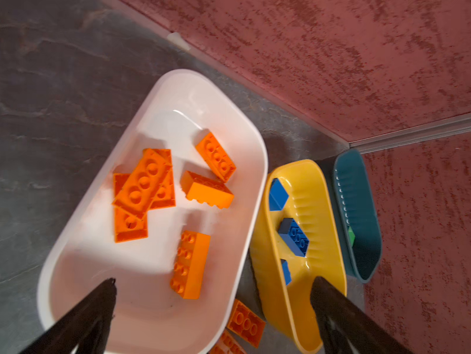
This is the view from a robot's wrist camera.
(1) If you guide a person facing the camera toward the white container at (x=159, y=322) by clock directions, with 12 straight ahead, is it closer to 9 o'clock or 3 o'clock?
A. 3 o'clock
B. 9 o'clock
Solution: A.
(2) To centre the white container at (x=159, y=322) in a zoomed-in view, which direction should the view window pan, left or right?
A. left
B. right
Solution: A.
